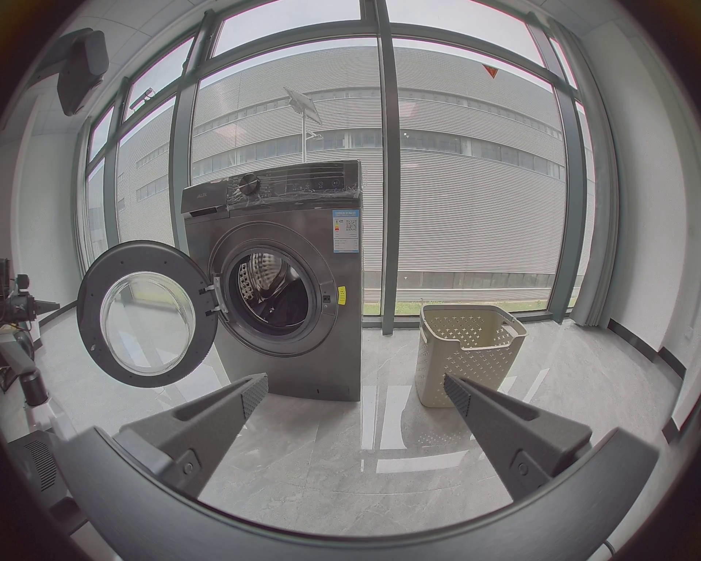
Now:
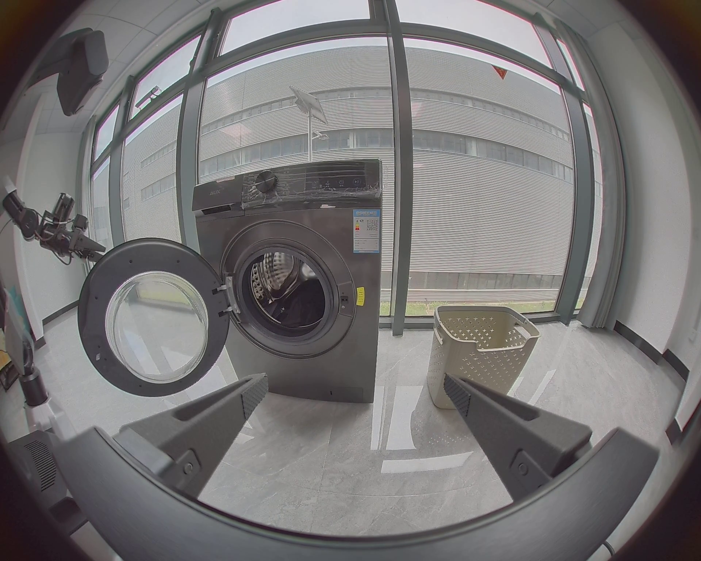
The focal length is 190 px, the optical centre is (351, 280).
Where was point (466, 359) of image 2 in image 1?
[450, 358]
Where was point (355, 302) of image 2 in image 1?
[337, 301]
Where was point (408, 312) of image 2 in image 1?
[400, 312]
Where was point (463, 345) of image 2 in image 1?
[446, 344]
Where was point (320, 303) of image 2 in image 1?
[304, 302]
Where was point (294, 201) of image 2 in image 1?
[276, 203]
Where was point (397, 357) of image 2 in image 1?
[386, 356]
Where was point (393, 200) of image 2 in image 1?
[382, 200]
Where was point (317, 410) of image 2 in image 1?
[304, 408]
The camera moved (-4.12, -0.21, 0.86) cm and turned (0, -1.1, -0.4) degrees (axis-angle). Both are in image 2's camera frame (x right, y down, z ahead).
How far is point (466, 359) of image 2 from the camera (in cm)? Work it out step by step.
In image 1: (450, 358)
Lens distortion: too large to triangulate
Depth ≈ 52.3 cm
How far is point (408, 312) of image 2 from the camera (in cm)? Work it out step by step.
In image 1: (400, 312)
Lens distortion: small
Corrected for the turn = (400, 312) rotated by (0, 1.1, 0.4) degrees = (404, 313)
Shift in x = 404 − 408 = -4 px, too small to triangulate
Depth ≈ 120.7 cm
